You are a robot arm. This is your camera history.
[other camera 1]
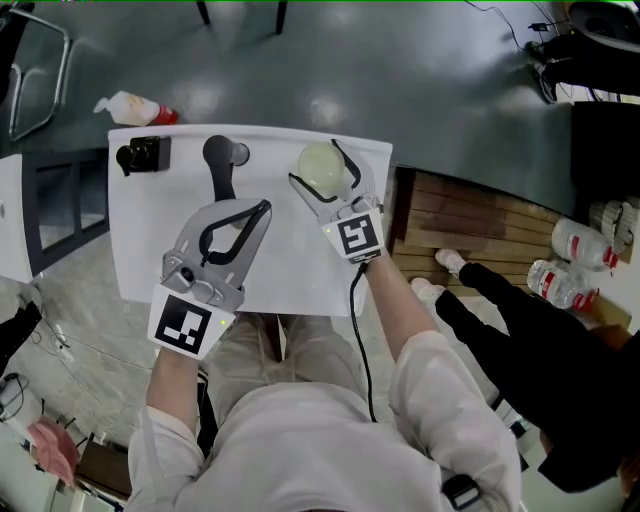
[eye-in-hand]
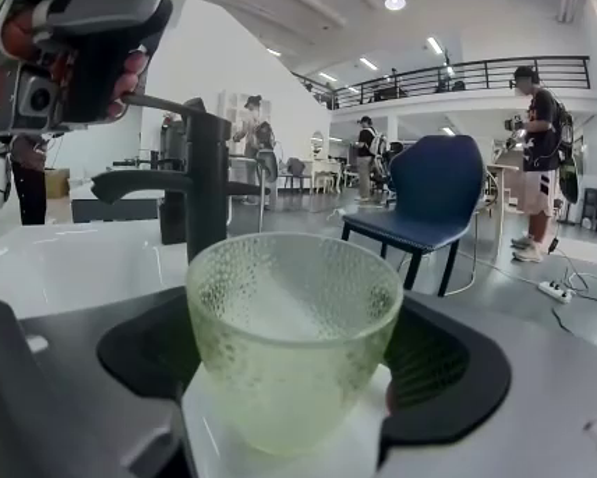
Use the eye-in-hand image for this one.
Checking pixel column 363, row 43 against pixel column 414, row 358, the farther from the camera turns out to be pixel column 363, row 43.
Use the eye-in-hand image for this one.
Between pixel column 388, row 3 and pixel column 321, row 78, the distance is 5.09m.
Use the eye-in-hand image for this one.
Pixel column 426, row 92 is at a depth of 4.71m.
